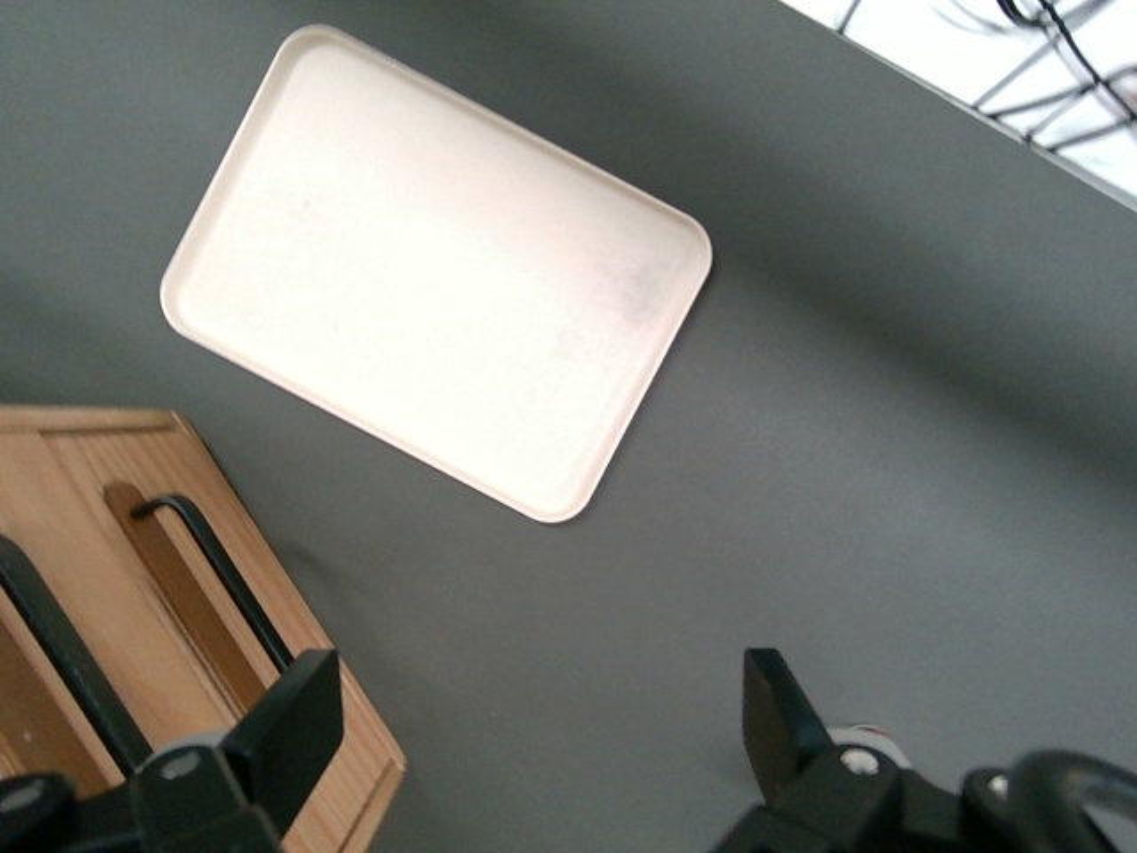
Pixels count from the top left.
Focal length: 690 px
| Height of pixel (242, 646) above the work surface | 11 cm |
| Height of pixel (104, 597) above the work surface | 19 cm |
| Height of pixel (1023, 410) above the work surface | 0 cm |
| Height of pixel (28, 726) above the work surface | 28 cm |
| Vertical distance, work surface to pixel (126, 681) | 22 cm |
